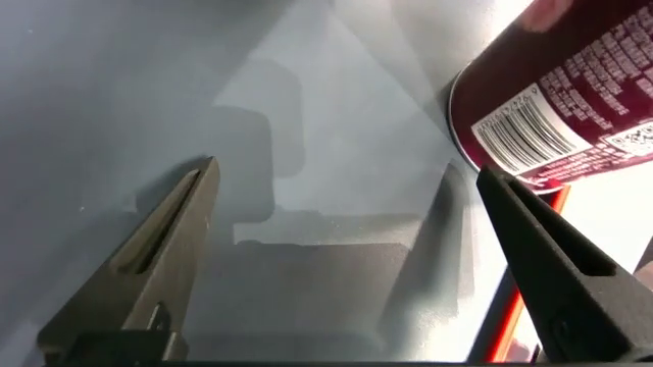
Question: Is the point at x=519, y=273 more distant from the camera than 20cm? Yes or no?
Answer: no

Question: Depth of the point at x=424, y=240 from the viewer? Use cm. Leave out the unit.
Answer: 13.1

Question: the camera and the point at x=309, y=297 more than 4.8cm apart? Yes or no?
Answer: yes

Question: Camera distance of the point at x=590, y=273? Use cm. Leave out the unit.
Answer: 8.3

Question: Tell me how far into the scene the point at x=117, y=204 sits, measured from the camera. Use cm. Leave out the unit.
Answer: 12.0

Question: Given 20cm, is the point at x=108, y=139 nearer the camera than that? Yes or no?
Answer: yes

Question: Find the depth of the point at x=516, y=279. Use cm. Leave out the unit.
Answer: 10.1

